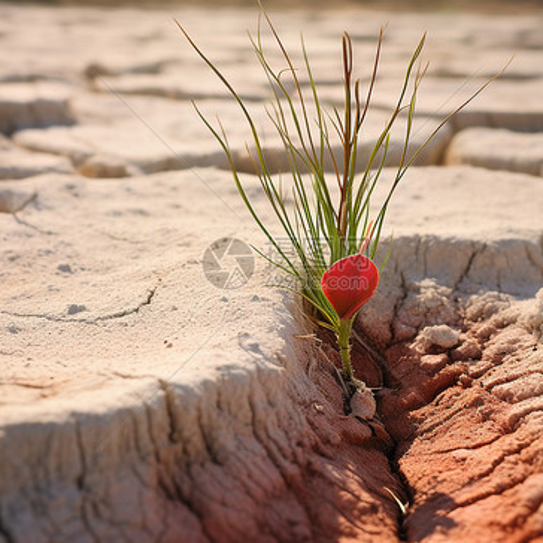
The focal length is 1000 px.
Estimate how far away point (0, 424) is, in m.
0.309
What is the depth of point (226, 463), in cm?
33.1
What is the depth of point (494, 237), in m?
0.448
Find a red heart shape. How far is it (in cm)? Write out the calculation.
Position in the image: (349, 284)
Opposite edges: (337, 315), (364, 257)
Size in pixels = sqrt((364 - 337)**2 + (315 - 257)**2) = 64 px
Actual size ~ 2.3 cm
Depth = focal length * actual size / size in pixels = 1000 * 2.3 / 64 = 35.9 cm
